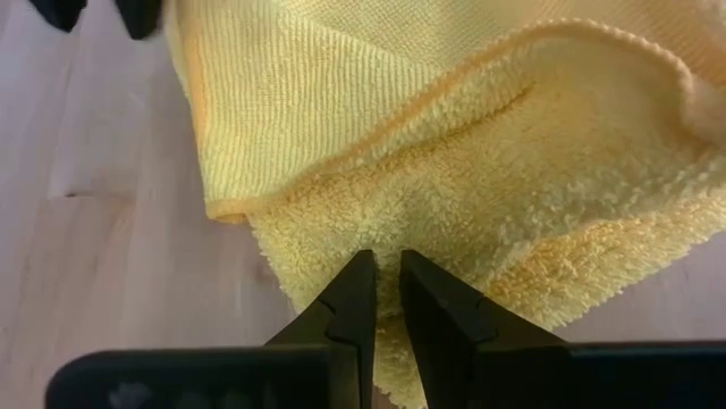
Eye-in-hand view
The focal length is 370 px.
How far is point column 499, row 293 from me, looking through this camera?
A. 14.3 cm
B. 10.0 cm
B. 10.0 cm
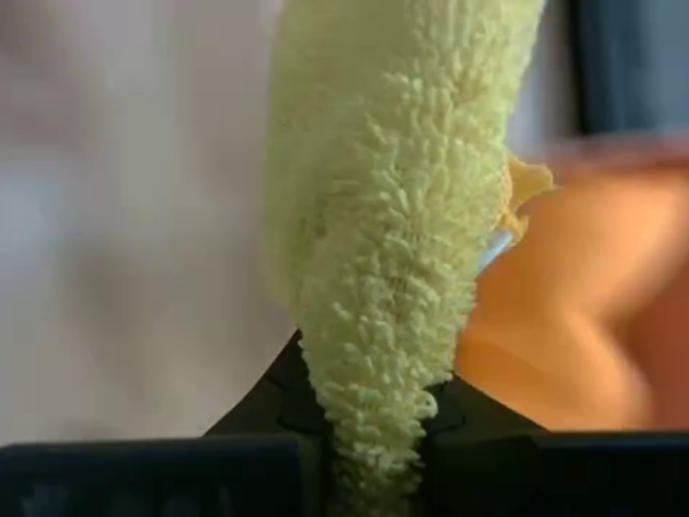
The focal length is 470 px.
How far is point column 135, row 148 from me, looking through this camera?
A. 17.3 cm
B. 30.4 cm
A. 17.3 cm
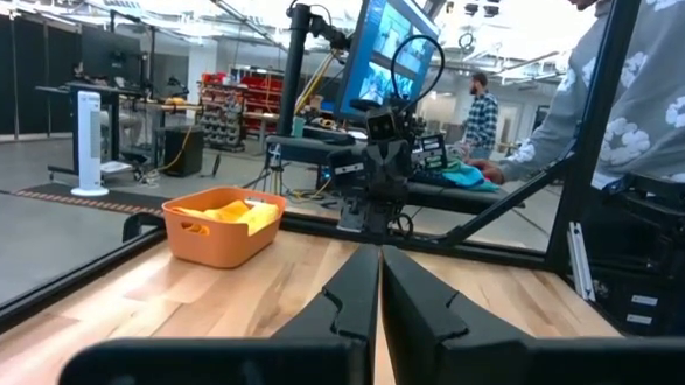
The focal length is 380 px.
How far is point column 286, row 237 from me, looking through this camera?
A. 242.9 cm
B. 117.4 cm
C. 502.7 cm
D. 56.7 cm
D. 56.7 cm
